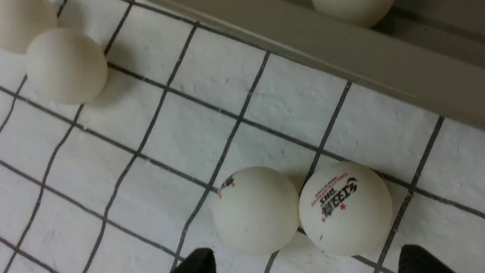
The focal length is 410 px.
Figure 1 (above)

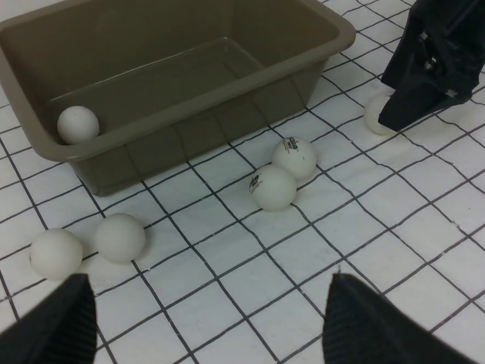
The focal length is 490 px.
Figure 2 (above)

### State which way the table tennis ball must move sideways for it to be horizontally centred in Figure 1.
Left

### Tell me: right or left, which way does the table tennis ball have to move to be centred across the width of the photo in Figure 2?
Right

